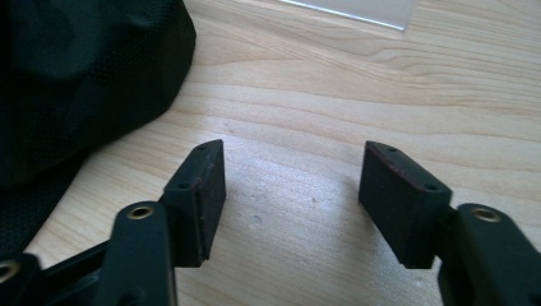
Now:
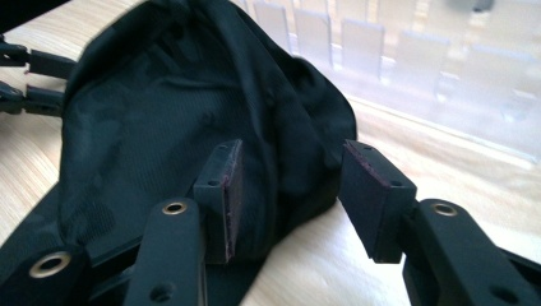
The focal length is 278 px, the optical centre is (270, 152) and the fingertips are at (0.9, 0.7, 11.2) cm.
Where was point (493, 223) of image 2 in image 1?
[363, 100]
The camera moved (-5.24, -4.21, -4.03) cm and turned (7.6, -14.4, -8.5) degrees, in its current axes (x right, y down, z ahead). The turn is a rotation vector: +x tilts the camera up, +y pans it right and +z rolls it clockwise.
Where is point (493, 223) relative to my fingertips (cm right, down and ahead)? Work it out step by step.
Same point in image 1: (363, 100)
Lens distortion: small
Corrected for the turn = (363, 100) rotated by (-7.6, 14.4, 8.5) degrees = (453, 155)
Parallax in y = 155 − 223 = -68 px
Pixels from centre = 155 − 152 = 3 px
Depth = (focal length × move down − pixels from centre × move ahead) ÷ parallax = (278 × (-4.21) − 3 × (-4.03)) ÷ (-68) = (-1170.38 − (-12.09)) ÷ (-68) = -1158.29 ÷ (-68) = 17.0 cm
Right of the camera ≈ 13.8 cm
Down from the camera ≈ 4.4 cm
Offset = (right, down, depth) − fingertips = (13.8, 4.4, 17.0) − (0.9, 0.7, 11.2) = (12.9, 3.7, 5.8) cm
Between the fingers? no
